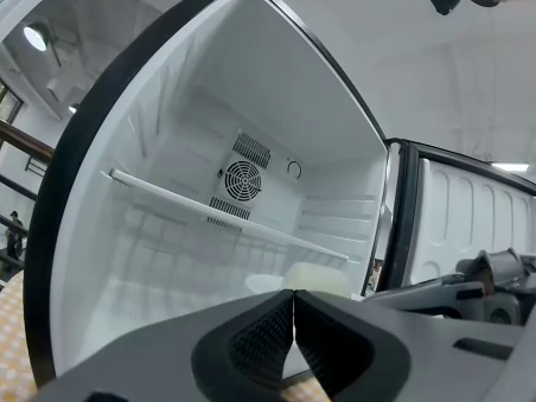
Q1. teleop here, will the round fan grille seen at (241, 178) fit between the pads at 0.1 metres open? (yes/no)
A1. yes

